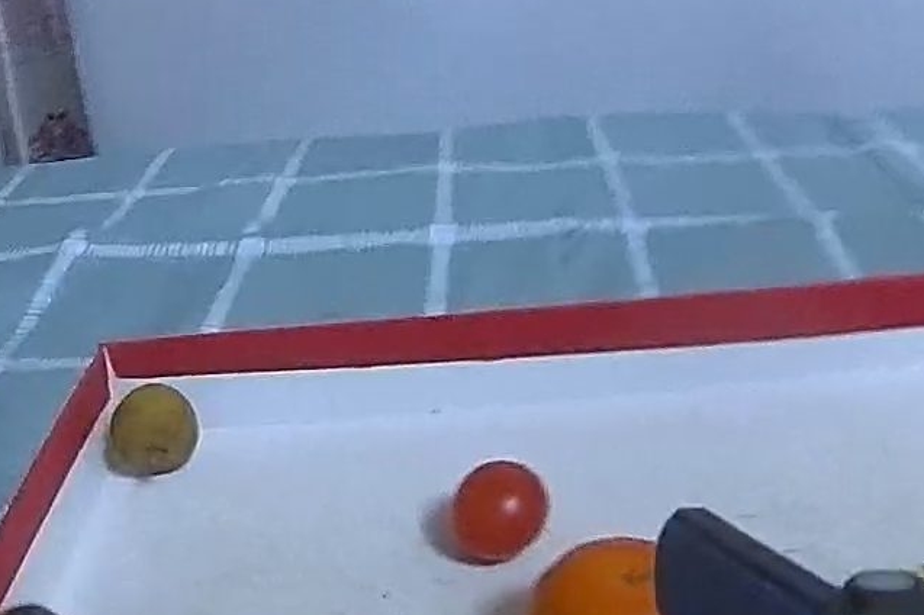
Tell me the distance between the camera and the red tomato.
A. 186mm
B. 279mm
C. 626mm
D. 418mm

B.

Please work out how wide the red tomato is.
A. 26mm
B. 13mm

A.

